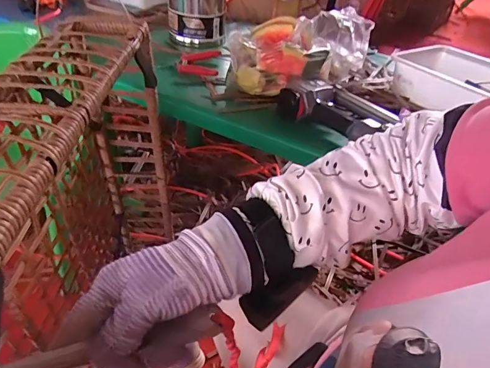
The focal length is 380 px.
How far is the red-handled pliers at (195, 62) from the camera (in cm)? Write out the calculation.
Opposite edges: (174, 64), (220, 57)
Actual size across the line of sight ≈ 11.4 cm
Size in pixels = √((220 − 174)² + (64 − 57)²) = 47 px
Distance from the camera = focal length × actual size / size in pixels = 380 × 11.4 / 47 = 92.2 cm
